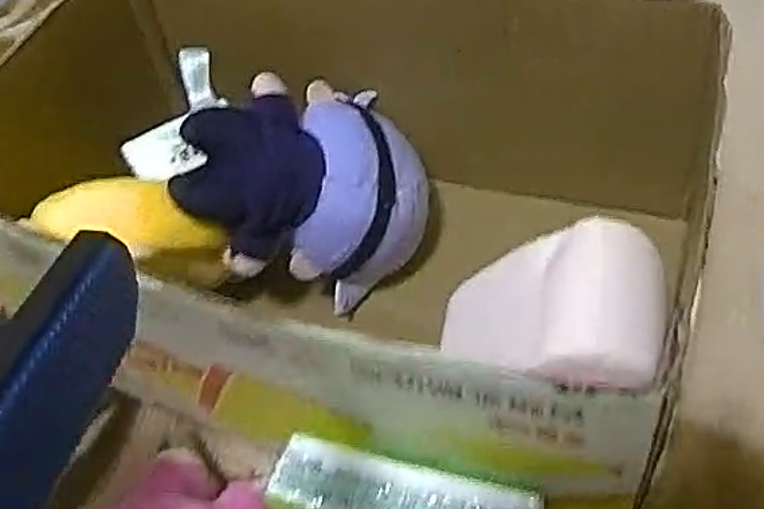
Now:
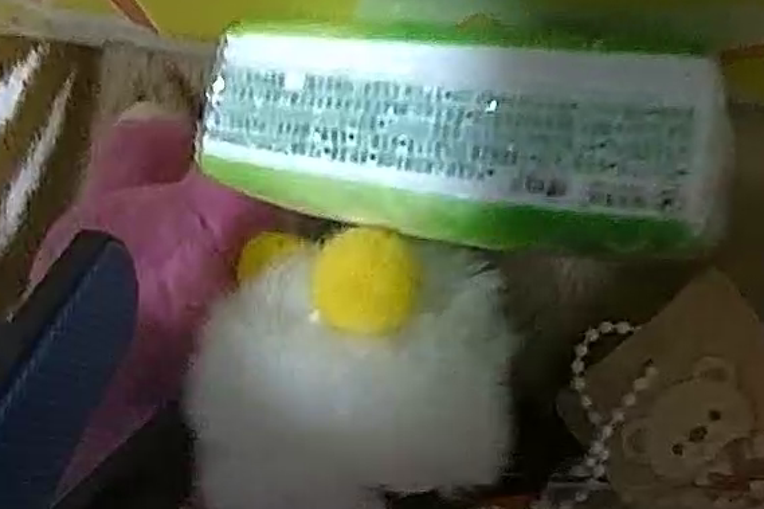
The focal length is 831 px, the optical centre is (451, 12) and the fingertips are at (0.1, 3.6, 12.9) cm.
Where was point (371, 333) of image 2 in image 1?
out of view
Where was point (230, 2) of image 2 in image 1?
[281, 415]
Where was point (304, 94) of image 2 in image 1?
[333, 475]
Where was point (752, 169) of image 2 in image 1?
out of view
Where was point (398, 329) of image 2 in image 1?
out of view
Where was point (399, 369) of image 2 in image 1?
out of view
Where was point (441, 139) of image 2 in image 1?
out of view
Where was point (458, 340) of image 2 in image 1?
out of view
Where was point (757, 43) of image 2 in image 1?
[566, 495]
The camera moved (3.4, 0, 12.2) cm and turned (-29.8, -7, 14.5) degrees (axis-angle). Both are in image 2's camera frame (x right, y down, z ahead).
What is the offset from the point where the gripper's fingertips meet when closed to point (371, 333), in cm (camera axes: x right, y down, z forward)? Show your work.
In image 1: out of view, so can't triangulate
Depth ≈ 11.0 cm
Right of the camera ≈ -1.1 cm
Down from the camera ≈ 4.5 cm
Offset = (right, down, depth) - fingertips = (-1.1, 4.5, 11.0) - (0.1, 3.6, 12.9) = (-1.2, 0.9, -1.9) cm
Would closing now pinch that exact spot? yes
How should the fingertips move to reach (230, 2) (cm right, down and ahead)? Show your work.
In image 1: (281, 415)
Lens distortion: noticeable, but triangulation still works here
With the camera's turn undone = (281, 415) rotated by (29.8, 7, -14.5) degrees = (440, -30)
Parallax in x = 440 - 230 = 210 px
Pixels from centre = 440 - 451 = -11 px
Depth = (focal length × move right - pixels from centre × move ahead) / parallax = (831 × 3.4 - (-11) × 12.2) / 210 = (2825.4 - (-134.2)) / 210 = 2959.6 / 210 = 14.1 cm
Right of the camera ≈ -3.9 cm
Down from the camera ≈ -0.2 cm
Offset = (right, down, depth) - fingertips = (-3.9, -0.2, 14.1) - (0.1, 3.6, 12.9) = (-4.0, -3.8, 1.2) cm
Would closing now pinch that exact spot? no
